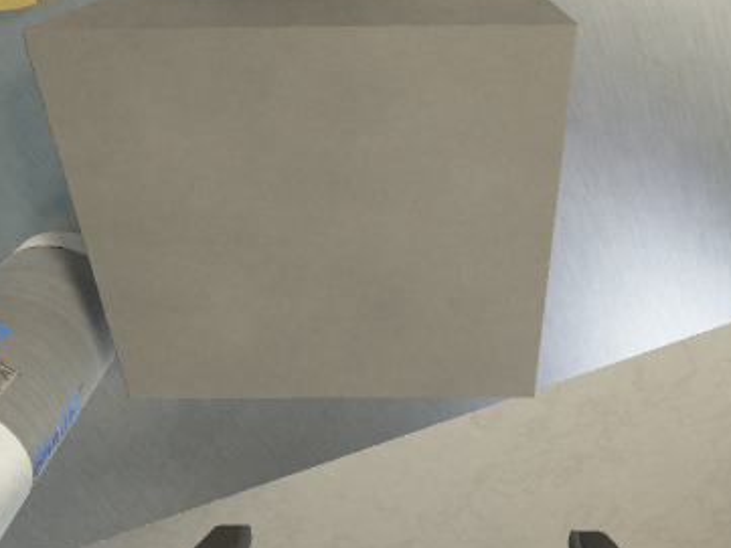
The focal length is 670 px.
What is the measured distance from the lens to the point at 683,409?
1.388 m

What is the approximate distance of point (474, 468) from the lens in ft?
4.935

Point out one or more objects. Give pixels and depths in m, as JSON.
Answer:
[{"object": "box", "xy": [314, 185], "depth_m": 0.225}]

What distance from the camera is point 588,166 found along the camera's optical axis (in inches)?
11.90

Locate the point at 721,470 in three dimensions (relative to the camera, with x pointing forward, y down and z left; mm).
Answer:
(1469, 447, -812)

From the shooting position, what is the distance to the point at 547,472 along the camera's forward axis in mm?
1499

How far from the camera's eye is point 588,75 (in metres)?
0.283

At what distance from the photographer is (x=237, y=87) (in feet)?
0.691

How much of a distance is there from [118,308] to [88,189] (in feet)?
0.155

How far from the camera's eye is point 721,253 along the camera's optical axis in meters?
0.320

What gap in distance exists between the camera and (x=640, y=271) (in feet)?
1.074

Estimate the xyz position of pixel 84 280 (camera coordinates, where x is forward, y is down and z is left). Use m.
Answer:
(0.310, 0.003, 0.126)
